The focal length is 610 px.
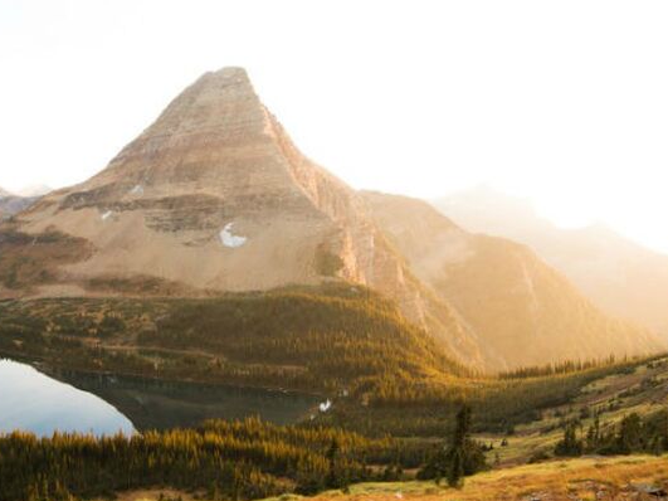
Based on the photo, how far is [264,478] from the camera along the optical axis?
69.4m

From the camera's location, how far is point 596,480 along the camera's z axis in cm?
3453

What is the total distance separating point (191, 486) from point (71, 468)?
612 inches

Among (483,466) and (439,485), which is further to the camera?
(483,466)

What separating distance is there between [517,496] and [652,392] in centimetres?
4929

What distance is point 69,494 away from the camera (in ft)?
185

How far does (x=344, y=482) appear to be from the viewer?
57.8 metres

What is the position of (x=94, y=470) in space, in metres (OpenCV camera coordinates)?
(-29.42, 27.23, 69.07)

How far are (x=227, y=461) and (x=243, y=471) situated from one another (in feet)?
11.2

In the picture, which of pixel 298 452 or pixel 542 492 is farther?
pixel 298 452

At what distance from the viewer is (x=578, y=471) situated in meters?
38.9

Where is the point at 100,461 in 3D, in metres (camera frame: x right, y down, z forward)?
(-30.23, 27.42, 72.67)

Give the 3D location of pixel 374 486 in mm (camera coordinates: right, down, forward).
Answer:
(2695, 19928, 53049)

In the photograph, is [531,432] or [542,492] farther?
[531,432]

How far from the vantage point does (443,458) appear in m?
60.9

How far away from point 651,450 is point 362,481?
83.8 ft

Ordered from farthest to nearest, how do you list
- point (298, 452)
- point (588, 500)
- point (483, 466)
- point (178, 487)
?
1. point (298, 452)
2. point (178, 487)
3. point (483, 466)
4. point (588, 500)

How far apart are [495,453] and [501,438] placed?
15.4 metres

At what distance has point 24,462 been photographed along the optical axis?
220 ft

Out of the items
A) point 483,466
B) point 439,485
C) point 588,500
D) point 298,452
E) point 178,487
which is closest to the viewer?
point 588,500

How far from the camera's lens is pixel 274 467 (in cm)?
7667

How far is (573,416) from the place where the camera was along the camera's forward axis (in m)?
83.8

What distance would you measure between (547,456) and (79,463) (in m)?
51.2
